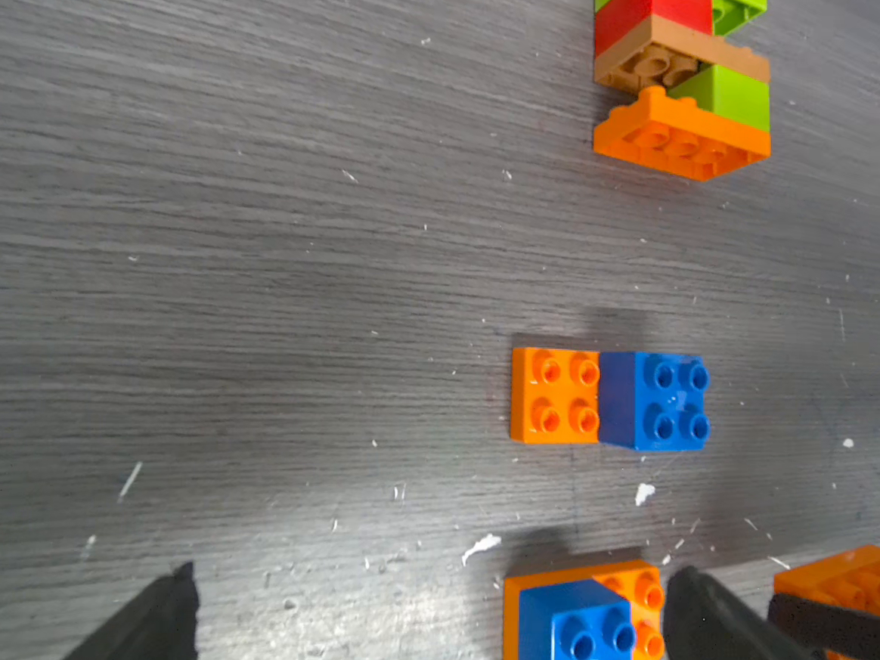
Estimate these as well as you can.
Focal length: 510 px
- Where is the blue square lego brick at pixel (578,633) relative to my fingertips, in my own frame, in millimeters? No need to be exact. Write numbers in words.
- Forty-six millimetres to the right; fifty-seven millimetres down; thirty-three millimetres forward
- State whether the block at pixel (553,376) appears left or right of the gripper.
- Right
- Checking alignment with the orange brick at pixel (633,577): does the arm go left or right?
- Right
